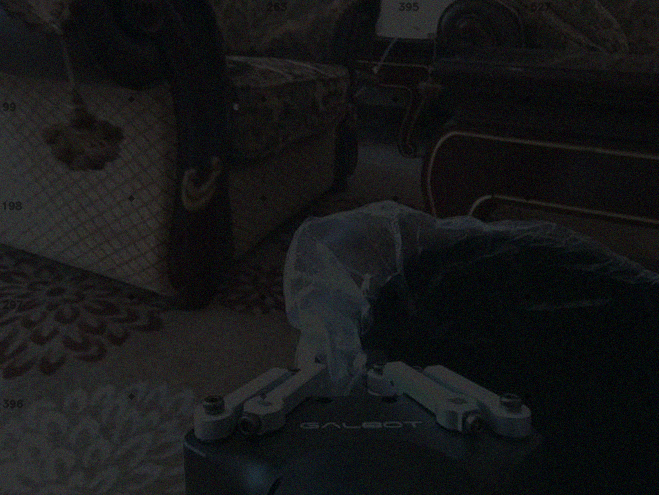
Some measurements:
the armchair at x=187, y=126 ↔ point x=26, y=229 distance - 46.6cm.
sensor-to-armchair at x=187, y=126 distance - 77.6cm.
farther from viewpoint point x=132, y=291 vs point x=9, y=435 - Point x=132, y=291.
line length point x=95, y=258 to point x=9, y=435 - 35.2cm.
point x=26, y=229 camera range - 93.7cm.
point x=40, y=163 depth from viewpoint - 87.9cm.
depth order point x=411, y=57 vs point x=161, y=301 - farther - Point x=411, y=57.
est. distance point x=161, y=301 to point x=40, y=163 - 36.5cm.
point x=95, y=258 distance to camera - 87.3cm.
